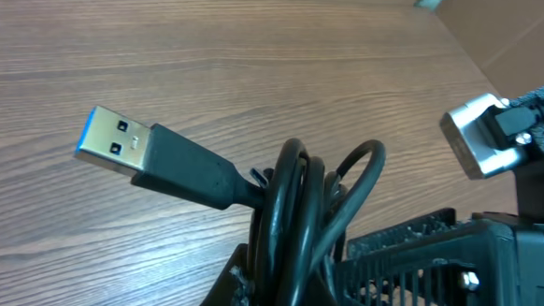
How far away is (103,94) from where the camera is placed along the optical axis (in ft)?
1.283

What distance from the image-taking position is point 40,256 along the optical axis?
0.288 metres

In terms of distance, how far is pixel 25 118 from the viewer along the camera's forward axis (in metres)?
0.348

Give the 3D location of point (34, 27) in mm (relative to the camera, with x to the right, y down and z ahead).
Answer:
(-318, -168, 410)

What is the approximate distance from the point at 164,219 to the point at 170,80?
203 mm

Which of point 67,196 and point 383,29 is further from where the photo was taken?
point 383,29

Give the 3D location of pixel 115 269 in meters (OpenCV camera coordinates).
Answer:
(-0.155, 0.116, 0.301)

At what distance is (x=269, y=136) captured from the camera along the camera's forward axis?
1.434ft

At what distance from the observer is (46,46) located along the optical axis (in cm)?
40.2

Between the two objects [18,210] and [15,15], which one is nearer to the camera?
[18,210]

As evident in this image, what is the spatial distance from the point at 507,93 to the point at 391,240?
2.275ft

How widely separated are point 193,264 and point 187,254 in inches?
0.49

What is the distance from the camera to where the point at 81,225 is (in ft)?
1.020

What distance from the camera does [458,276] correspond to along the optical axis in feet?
0.381

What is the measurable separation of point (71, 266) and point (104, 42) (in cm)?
30.2

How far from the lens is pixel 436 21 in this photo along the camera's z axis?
78.1 cm

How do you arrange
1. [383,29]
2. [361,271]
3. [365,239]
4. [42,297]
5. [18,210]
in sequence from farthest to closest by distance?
[383,29]
[18,210]
[42,297]
[365,239]
[361,271]
